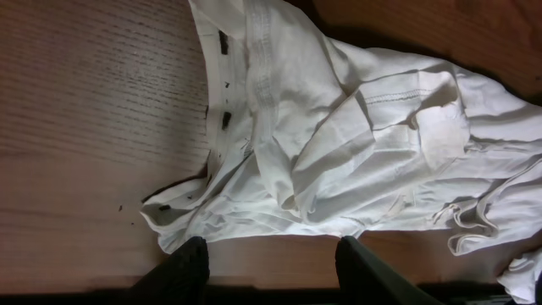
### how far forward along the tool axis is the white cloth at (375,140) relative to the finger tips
0.14 m.

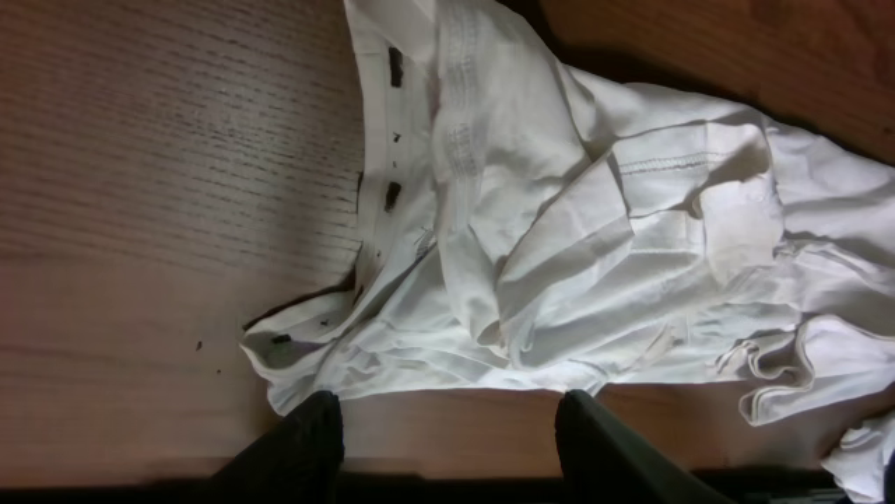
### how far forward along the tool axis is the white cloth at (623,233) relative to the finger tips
0.12 m.

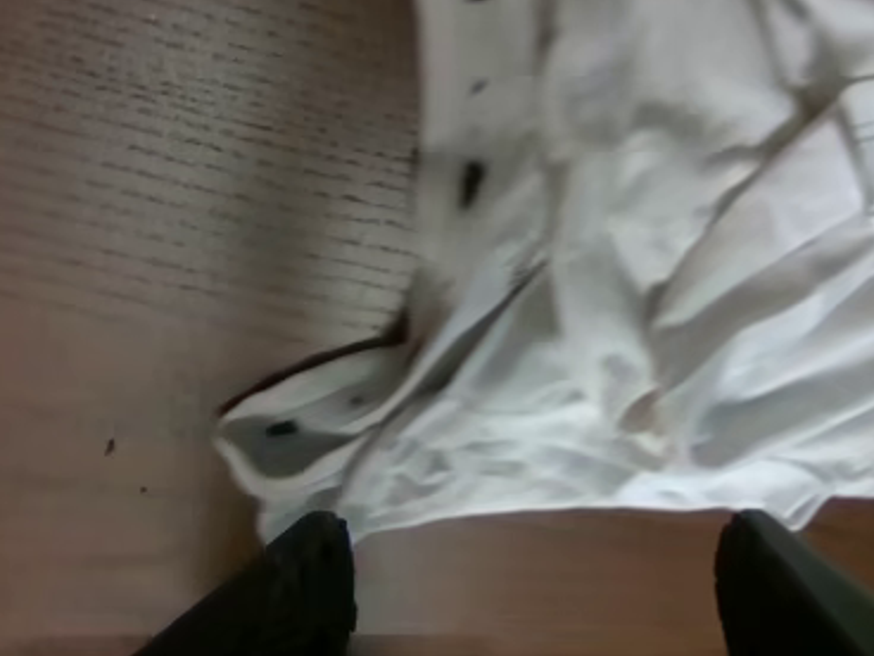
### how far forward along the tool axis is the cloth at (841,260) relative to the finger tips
0.13 m.

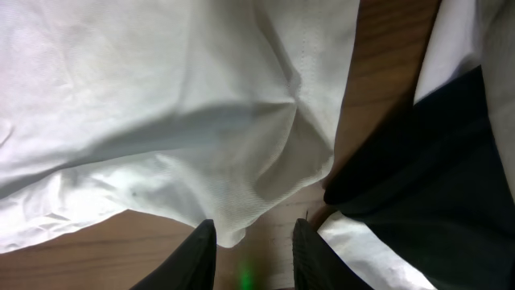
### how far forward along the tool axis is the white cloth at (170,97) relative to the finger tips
0.07 m.

